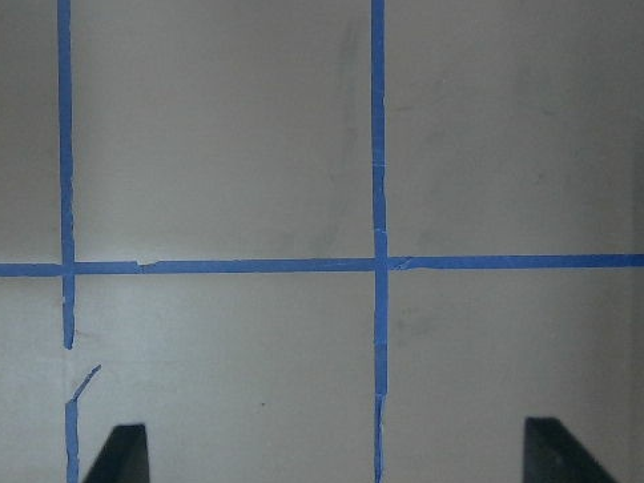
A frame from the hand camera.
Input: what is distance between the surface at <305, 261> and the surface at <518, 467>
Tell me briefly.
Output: It comes to 23.5 cm.
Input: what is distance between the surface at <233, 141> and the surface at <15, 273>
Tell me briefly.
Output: It comes to 20.3 cm.
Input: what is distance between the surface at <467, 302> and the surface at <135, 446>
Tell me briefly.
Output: It comes to 39.2 cm.
